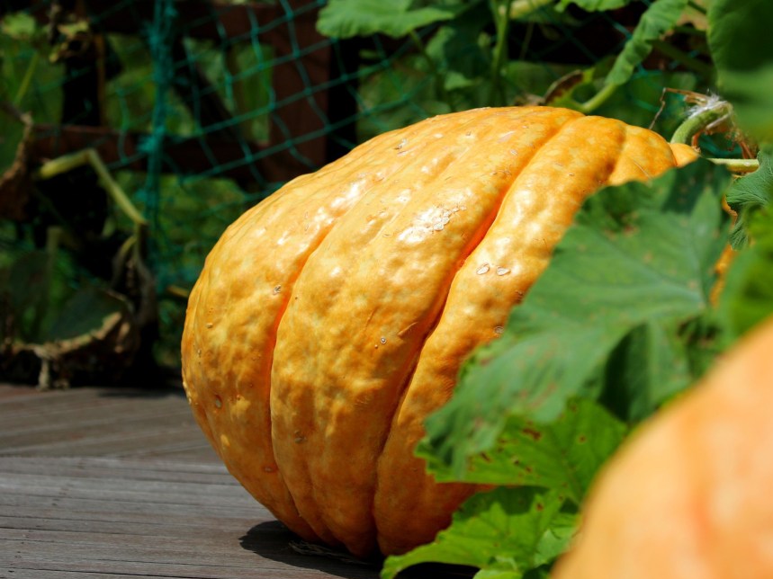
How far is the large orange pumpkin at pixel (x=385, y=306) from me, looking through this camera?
122 cm.

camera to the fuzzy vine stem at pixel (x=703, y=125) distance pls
144 cm.

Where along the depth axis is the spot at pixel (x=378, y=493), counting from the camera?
126 cm.

